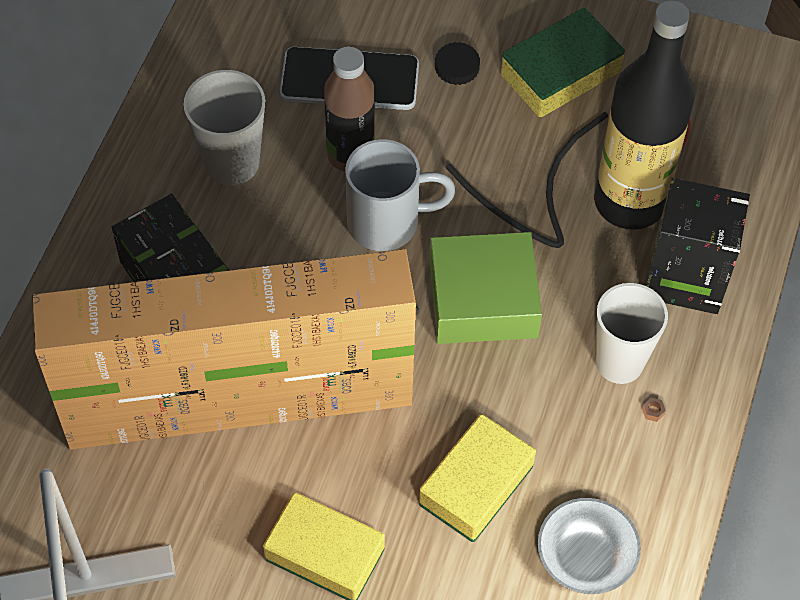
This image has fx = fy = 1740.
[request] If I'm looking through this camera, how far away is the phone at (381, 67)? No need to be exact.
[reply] 1.9 m
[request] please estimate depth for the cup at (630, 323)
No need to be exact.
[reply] 1.7 m
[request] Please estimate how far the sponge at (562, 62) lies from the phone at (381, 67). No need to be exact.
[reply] 0.2 m
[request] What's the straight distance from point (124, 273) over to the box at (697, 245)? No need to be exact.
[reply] 0.6 m
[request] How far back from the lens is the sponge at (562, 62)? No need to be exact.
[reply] 1.9 m
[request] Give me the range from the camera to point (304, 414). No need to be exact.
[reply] 1.7 m
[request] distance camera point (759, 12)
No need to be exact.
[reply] 2.8 m
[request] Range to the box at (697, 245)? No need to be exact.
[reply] 1.7 m
